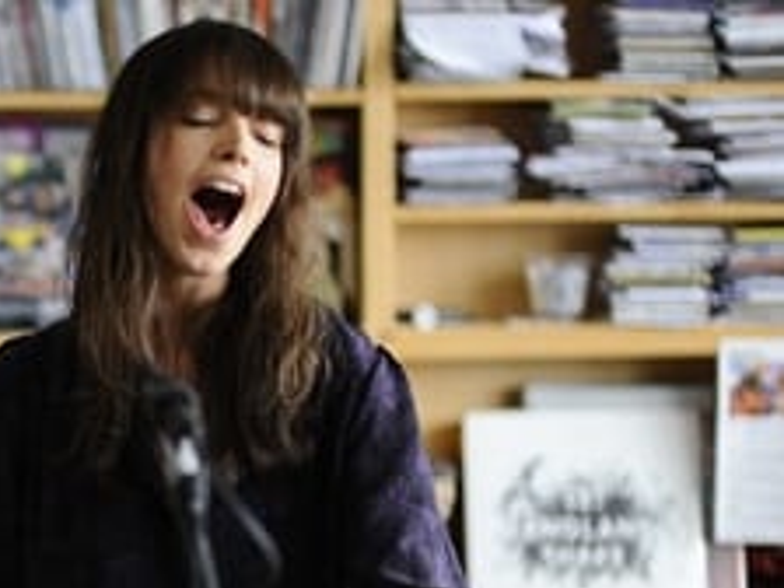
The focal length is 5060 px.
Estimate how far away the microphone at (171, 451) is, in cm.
281.6
